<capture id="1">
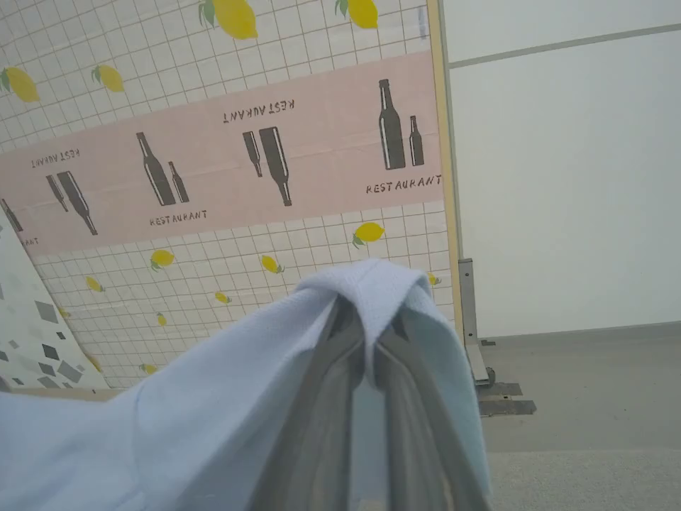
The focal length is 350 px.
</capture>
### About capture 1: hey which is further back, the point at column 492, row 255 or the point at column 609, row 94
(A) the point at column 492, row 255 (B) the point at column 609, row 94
(A) the point at column 492, row 255

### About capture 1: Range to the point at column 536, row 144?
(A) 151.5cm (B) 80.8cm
(B) 80.8cm

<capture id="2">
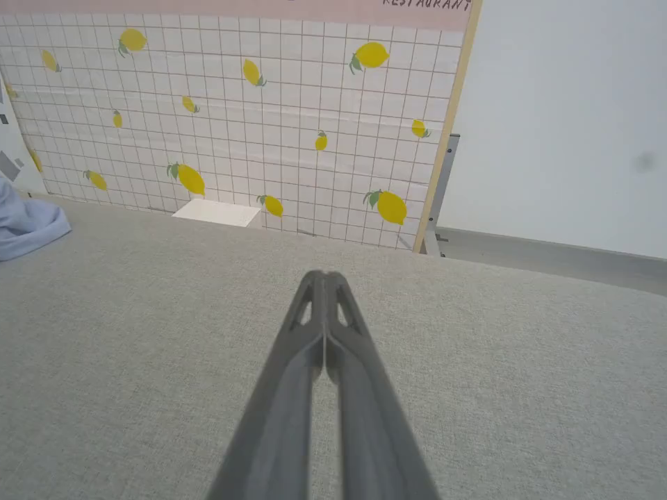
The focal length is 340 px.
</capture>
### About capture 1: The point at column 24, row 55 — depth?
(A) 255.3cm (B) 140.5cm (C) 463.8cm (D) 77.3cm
(D) 77.3cm

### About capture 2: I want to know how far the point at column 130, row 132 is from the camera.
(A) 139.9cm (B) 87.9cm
(B) 87.9cm

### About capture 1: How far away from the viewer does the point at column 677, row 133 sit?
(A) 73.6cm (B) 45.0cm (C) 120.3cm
(A) 73.6cm

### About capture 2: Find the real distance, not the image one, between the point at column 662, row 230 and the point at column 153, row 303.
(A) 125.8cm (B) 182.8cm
(A) 125.8cm

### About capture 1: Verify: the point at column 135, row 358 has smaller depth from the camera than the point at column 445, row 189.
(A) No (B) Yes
(A) No

